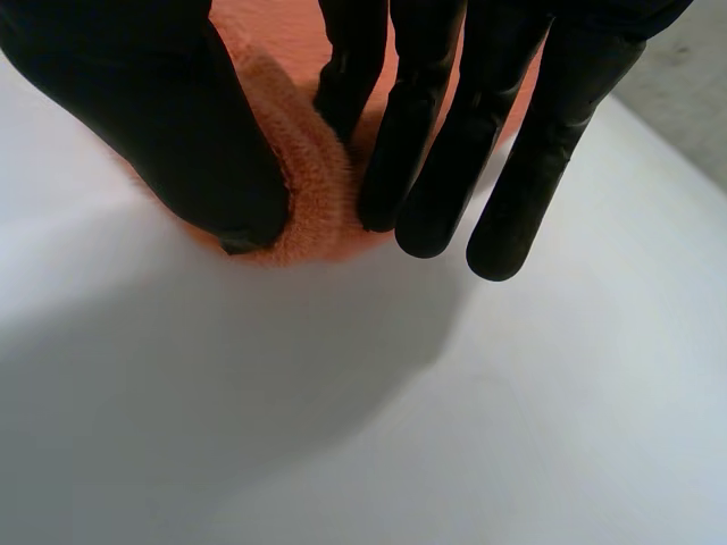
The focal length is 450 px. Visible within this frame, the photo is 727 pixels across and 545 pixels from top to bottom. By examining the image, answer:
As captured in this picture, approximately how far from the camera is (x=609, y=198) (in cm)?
29.6

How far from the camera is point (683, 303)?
0.822 feet

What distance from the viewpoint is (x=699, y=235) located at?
350mm

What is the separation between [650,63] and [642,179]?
0.26 meters

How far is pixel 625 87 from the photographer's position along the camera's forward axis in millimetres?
550

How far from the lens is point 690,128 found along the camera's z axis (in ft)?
1.72

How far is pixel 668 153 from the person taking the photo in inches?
19.76

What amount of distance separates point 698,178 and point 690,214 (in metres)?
0.17

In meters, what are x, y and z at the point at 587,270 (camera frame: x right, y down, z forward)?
(0.111, 0.001, 0.217)

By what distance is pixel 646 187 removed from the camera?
14.05 inches

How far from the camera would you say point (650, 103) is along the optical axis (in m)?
0.54

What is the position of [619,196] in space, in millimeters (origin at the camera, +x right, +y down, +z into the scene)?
(180, -50, 308)

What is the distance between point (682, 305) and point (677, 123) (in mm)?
397

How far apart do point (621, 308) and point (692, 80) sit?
1.496 ft

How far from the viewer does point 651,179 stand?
38.2cm

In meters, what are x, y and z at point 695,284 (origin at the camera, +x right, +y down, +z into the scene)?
(0.212, 0.010, 0.279)

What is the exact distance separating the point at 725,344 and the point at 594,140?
0.20 meters
